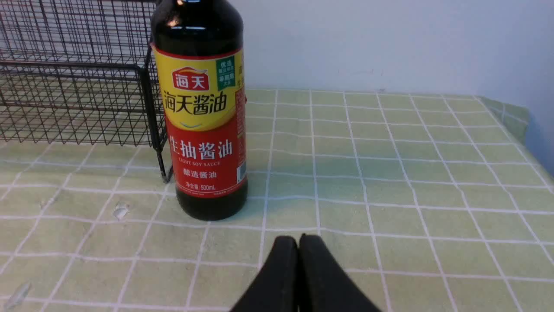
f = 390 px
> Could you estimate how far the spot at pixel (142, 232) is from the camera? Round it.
Around 0.34 meters.
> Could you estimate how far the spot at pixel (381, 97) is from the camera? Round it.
Around 0.57 meters.
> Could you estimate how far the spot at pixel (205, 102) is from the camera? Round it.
Around 0.28 meters.
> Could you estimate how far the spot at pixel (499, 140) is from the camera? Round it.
Around 0.49 meters.
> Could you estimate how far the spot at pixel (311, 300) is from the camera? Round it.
Around 0.08 meters.
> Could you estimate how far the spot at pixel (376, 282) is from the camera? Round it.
Around 0.31 meters.
